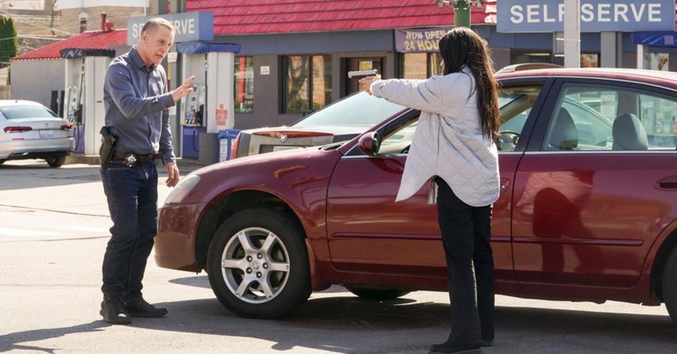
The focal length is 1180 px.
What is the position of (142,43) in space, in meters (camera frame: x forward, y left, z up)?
(7.20, 1.20, 0.82)

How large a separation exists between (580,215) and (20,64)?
3369cm

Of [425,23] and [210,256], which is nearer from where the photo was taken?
[210,256]

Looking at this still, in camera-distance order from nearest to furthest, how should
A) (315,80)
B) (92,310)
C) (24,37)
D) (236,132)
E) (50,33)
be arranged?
(92,310)
(236,132)
(315,80)
(24,37)
(50,33)

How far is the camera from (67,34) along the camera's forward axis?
5528 centimetres

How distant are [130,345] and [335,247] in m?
1.35

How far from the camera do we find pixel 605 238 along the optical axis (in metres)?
6.29

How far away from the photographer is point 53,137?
2331 centimetres

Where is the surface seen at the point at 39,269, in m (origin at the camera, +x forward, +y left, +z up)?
(9.85, 2.50, -0.77)

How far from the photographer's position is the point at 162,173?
72.3ft

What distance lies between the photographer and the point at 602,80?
660 cm

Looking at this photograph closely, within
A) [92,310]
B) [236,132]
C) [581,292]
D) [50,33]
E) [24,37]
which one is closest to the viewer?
[581,292]

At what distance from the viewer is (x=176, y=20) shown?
2420 cm

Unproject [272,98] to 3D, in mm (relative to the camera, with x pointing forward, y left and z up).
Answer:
(29703, 1671, 1970)

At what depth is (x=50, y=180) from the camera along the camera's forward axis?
20.3 metres

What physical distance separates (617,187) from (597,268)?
444 mm

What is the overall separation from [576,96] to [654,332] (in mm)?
1461

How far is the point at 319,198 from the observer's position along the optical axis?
7000mm

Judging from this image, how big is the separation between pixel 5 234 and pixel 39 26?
50.2 m

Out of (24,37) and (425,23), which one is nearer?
(425,23)

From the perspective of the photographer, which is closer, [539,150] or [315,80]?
[539,150]

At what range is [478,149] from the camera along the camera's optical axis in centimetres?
594

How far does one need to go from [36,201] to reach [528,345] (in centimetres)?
1186
